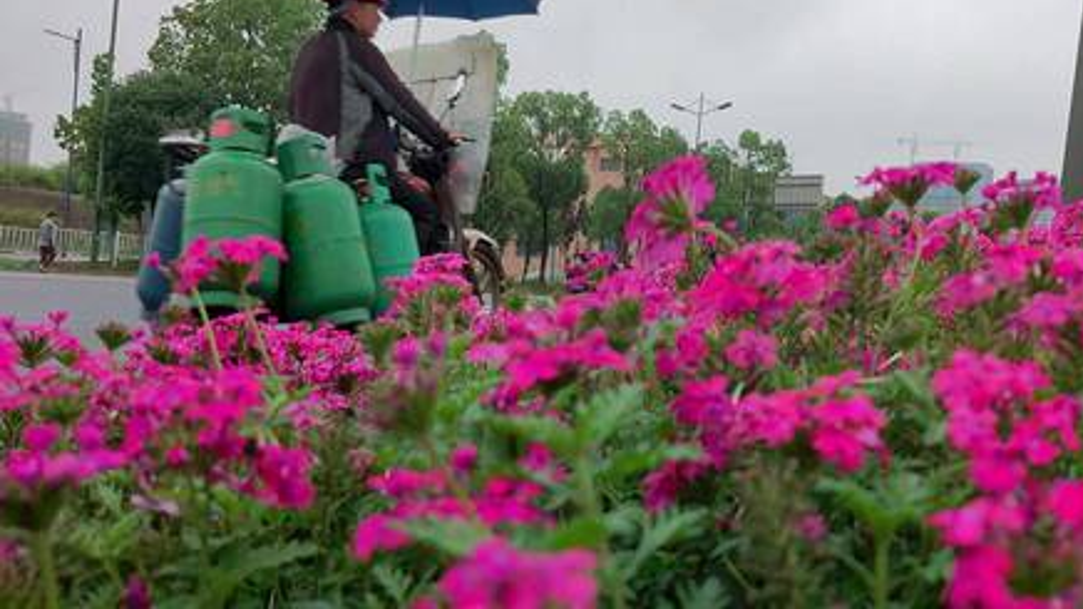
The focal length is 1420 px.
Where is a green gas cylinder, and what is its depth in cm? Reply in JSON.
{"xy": [234, 195], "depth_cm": 432.0}
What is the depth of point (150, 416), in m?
2.663
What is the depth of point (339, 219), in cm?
448.9
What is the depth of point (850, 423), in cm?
250.0
